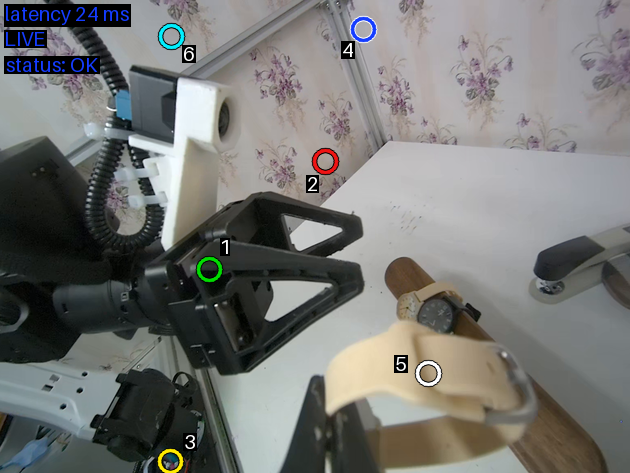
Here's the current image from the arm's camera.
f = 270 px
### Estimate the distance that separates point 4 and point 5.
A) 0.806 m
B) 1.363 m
A

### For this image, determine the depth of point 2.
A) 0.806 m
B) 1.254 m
A

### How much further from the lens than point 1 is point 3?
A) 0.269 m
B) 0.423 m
A

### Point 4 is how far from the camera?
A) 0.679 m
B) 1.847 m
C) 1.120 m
A

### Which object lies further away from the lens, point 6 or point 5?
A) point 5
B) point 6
B

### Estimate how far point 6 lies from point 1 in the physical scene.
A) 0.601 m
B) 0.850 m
A

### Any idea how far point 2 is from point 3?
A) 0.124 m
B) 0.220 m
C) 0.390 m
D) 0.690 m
D

